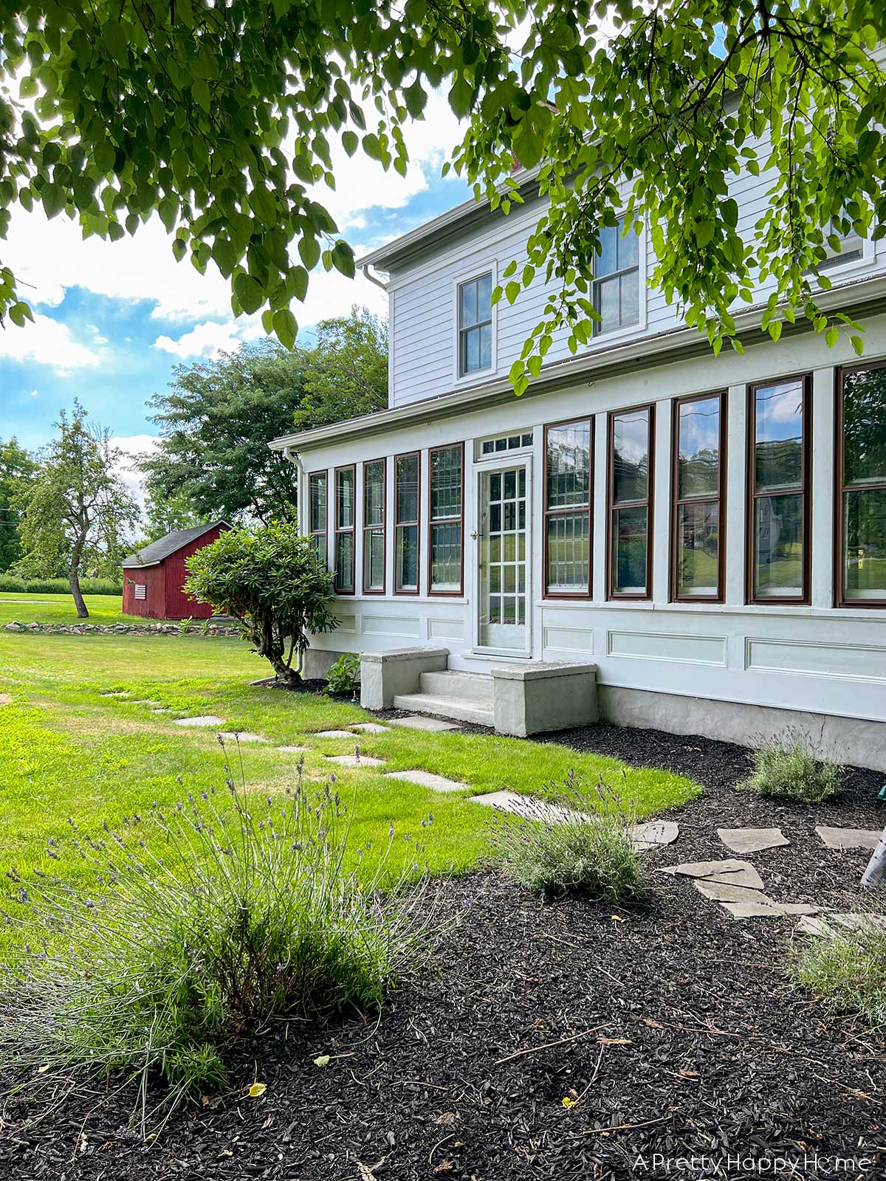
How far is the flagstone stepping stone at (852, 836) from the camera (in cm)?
409.8
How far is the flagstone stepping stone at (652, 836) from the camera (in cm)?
414.8
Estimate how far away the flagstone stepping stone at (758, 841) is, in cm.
409.8
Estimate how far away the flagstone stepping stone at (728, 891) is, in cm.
331.2
